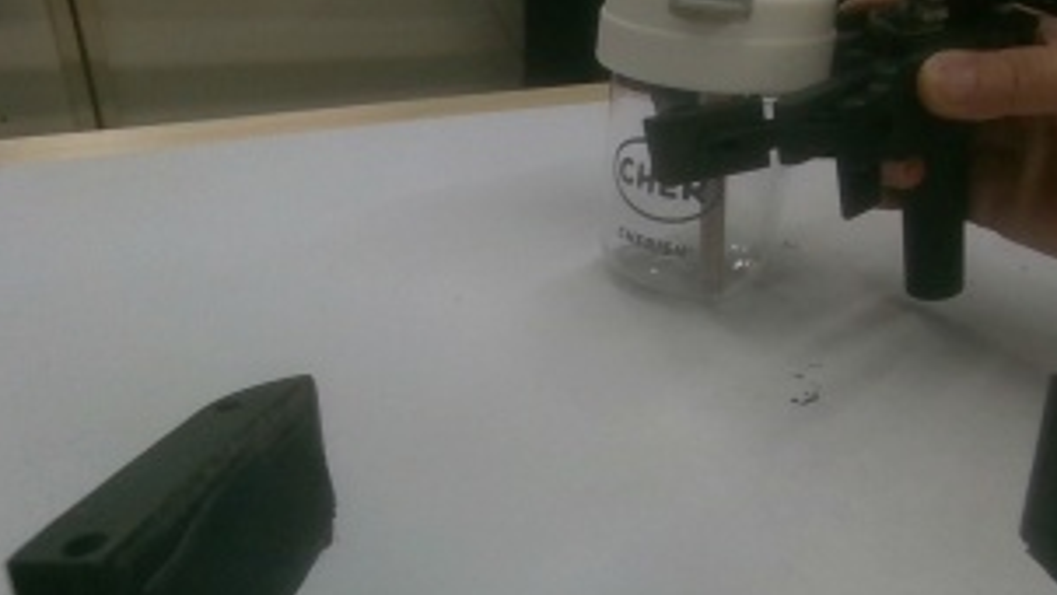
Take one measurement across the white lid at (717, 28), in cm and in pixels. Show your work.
Real size: about 7.7 cm
Opposite edges: (599, 18), (829, 38)
Size in the image = sqrt((829 - 599)^2 + (38 - 18)^2) = 231 px
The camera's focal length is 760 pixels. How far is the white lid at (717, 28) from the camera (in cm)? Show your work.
Depth = focal length * real size / size in the image = 760 * 7.7 / 231 = 25.3 cm
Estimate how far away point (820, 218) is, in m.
0.412
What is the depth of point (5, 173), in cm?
33.2
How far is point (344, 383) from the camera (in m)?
0.242
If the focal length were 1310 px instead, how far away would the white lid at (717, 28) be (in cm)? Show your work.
Depth = focal length * real size / size in the image = 1310 * 7.7 / 231 = 43.7 cm
